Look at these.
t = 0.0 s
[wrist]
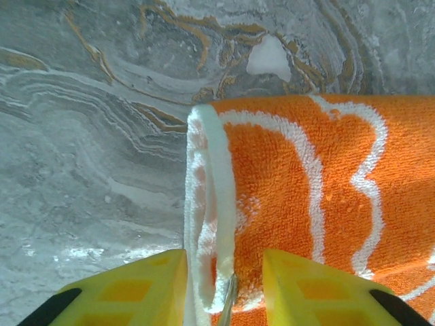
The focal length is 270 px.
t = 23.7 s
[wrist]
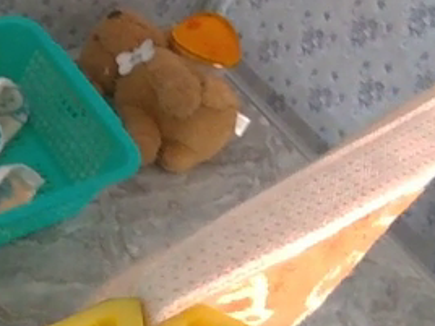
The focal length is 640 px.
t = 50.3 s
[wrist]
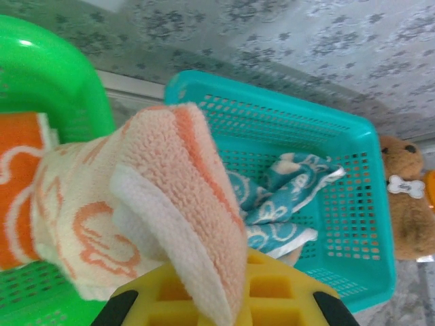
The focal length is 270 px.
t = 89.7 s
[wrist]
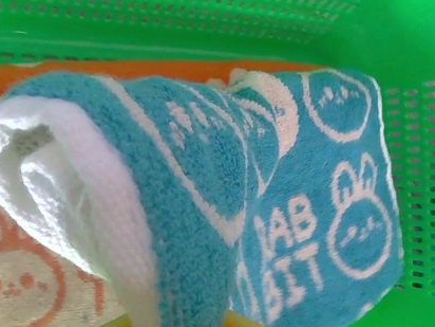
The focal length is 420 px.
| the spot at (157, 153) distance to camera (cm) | 7 |
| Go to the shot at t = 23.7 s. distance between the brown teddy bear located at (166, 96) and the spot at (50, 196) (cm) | 21 |
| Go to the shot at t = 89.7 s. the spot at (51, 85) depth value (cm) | 7 |
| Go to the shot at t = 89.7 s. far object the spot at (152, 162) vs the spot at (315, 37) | spot at (315, 37) |
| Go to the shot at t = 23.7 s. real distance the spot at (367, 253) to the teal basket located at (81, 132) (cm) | 39 |
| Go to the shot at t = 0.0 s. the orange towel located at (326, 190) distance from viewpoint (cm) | 10 |
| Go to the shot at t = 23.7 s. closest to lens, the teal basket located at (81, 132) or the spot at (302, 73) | teal basket located at (81, 132) |
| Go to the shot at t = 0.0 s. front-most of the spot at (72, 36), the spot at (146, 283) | spot at (146, 283) |
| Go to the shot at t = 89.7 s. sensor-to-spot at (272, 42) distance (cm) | 28 |
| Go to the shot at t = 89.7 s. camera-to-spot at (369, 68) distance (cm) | 29 |
